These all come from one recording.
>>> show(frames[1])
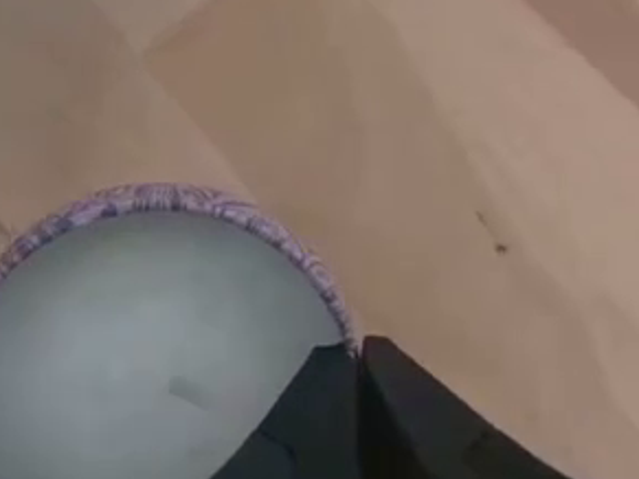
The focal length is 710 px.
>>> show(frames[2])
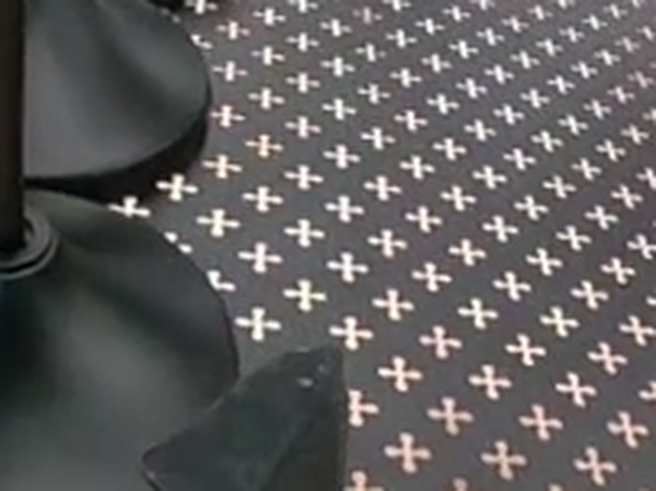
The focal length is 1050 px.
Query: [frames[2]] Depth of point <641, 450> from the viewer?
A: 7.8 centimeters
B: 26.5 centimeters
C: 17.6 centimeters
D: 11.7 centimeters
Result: C: 17.6 centimeters
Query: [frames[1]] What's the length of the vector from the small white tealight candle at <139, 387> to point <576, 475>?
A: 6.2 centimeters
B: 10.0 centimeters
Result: B: 10.0 centimeters
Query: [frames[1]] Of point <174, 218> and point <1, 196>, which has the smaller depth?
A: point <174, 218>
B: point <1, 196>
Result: A: point <174, 218>
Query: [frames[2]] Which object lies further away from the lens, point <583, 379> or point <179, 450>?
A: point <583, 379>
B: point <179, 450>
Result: A: point <583, 379>
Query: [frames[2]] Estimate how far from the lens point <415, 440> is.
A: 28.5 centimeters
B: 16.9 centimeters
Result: B: 16.9 centimeters
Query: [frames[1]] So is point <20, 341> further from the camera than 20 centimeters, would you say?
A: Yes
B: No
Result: B: No
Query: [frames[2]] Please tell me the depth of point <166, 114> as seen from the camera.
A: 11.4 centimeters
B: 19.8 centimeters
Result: B: 19.8 centimeters
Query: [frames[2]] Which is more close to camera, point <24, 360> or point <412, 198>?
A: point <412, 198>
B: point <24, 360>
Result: B: point <24, 360>
